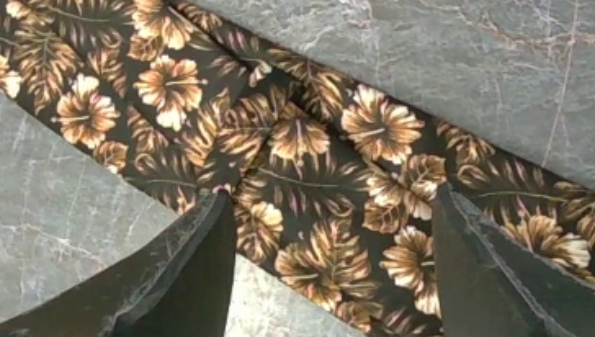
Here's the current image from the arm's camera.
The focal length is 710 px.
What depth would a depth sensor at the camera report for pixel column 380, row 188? 21.1 cm
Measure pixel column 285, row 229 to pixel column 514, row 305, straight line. 13.5 cm
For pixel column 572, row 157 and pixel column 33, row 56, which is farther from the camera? Pixel column 33, row 56
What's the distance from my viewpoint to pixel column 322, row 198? 21.5 cm
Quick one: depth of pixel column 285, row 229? 21.8 cm
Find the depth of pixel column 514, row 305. 8.6 cm
